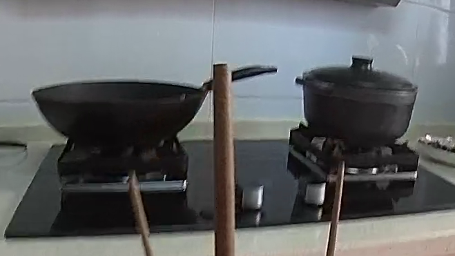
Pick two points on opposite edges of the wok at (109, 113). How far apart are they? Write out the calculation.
True size ≈ 25.3 cm
Edge pixels: (42, 114), (196, 113)
Size in pixels = sqrt((196 - 42)^2 + (114 - 113)^2) = 154 px
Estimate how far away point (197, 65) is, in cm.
102.4
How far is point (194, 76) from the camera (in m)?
1.031
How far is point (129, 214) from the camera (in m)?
0.598
